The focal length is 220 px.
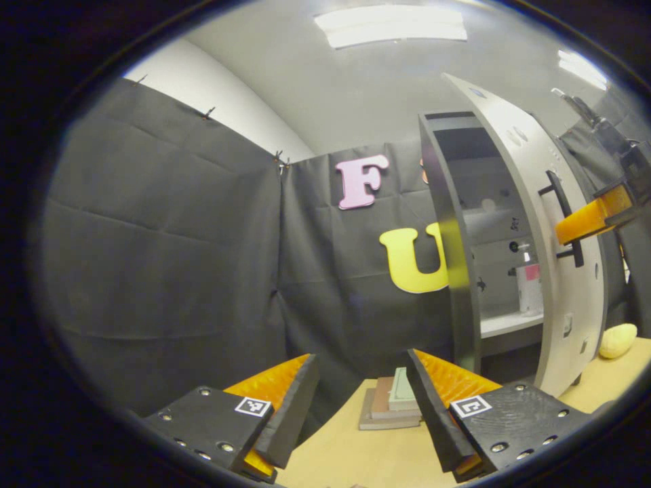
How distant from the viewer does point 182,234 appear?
0.677 m

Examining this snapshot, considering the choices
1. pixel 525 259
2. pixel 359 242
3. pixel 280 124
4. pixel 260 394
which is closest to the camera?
pixel 260 394

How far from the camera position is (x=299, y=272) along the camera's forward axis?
105.5cm

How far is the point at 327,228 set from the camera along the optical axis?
1091 millimetres

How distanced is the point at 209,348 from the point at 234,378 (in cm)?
18.1

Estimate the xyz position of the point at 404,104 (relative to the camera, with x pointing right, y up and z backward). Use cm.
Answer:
(79.4, 179.8, -182.8)

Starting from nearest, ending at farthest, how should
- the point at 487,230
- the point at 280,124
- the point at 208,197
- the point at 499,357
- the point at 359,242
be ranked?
the point at 499,357 → the point at 487,230 → the point at 208,197 → the point at 359,242 → the point at 280,124

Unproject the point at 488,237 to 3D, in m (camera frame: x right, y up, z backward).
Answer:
(0.558, 0.028, -0.594)

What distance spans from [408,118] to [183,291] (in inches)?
109.69

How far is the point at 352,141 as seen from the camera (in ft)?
8.628

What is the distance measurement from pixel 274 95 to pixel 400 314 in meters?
2.499

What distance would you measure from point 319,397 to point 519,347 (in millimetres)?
995

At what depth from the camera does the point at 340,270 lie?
99.6 centimetres

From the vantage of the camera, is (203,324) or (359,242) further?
(359,242)

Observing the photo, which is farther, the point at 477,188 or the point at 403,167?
the point at 403,167

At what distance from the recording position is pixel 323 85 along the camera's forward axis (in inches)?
64.87

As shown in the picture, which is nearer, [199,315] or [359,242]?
[199,315]

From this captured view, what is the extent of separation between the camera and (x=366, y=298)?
0.914 m

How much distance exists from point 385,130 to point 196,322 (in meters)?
2.865

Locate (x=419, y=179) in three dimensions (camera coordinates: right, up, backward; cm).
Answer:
(47.0, 38.4, -99.1)

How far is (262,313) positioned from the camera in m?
0.933

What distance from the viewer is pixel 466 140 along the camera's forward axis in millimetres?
524

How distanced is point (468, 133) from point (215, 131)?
3.676ft
